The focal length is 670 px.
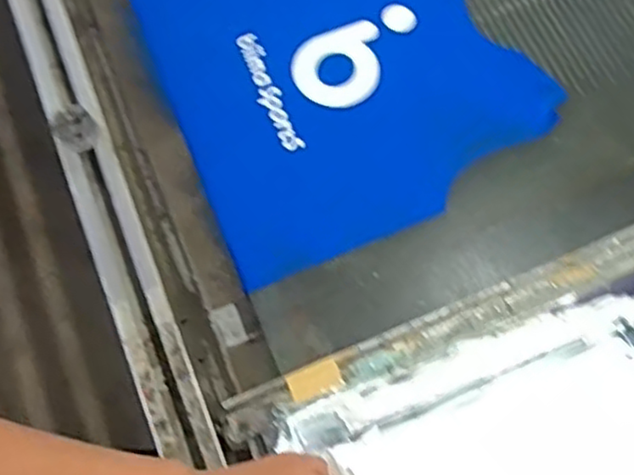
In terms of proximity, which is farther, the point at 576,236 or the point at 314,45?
the point at 314,45

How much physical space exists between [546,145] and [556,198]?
0.060m

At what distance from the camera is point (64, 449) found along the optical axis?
0.409m

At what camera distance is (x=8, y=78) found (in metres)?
1.747

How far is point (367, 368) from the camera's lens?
611 mm

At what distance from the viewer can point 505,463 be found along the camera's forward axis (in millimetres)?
598

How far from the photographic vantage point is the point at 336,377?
1.998 feet

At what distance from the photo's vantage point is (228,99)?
2.428ft

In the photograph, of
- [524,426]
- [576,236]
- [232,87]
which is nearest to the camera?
[524,426]

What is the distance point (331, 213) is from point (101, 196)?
23.5cm

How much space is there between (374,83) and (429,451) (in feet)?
1.295

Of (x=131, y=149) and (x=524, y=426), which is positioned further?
(x=131, y=149)

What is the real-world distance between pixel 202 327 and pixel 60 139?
238 mm

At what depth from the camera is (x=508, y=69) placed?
2.454ft

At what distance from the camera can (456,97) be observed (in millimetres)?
734

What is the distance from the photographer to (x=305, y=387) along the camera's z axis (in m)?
0.608

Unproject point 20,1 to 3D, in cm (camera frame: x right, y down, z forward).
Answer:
(-33.7, -27.0, 79.4)

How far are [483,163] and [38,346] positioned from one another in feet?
4.057

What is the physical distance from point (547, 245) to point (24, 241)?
1398 millimetres

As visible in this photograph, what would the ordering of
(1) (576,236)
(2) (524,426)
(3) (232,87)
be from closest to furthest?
(2) (524,426) → (1) (576,236) → (3) (232,87)

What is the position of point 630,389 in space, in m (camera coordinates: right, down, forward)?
(0.286, 0.139, 0.601)

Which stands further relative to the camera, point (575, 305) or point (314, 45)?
point (314, 45)

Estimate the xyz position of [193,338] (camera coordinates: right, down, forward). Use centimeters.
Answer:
(-11.8, 9.8, 65.8)
